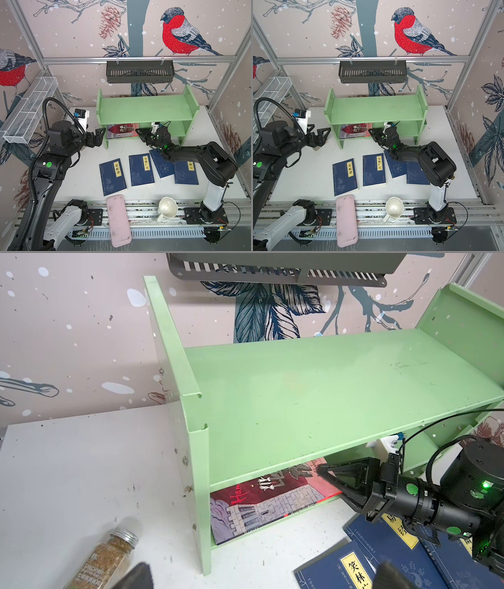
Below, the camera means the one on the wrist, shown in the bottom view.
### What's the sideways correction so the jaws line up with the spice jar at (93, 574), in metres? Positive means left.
0.233

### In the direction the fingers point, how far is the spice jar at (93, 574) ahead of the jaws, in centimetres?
16.2

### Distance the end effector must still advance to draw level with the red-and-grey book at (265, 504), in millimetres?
215

